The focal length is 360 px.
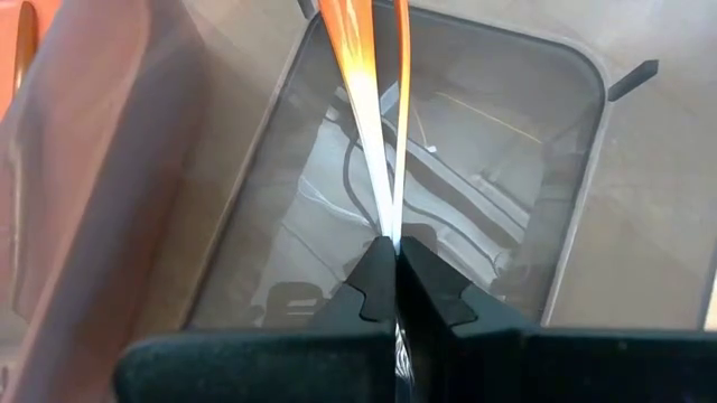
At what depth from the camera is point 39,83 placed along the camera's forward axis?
0.154m

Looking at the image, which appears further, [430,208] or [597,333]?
[430,208]

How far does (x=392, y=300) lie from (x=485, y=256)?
0.067m

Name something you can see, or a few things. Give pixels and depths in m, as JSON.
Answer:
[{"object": "orange handle", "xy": [383, 207], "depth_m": 0.126}, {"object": "slim orange-handled utensil", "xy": [361, 101], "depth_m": 0.128}]

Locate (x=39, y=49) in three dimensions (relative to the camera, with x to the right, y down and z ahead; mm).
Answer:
(-138, -66, 157)

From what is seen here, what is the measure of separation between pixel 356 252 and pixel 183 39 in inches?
4.50

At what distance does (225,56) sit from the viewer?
152 mm

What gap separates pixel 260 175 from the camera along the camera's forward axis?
0.458ft

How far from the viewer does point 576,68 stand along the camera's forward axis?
0.131 meters

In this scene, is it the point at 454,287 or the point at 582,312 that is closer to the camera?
the point at 454,287

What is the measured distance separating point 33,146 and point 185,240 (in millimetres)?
80

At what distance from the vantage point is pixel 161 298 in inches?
5.38

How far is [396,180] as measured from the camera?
0.423 ft

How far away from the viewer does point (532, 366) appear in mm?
37

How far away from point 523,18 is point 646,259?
0.097 metres

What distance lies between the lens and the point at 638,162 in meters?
0.126

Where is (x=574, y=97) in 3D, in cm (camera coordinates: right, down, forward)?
(7.8, -3.7, 12.9)

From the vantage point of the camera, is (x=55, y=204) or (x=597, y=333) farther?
(x=55, y=204)
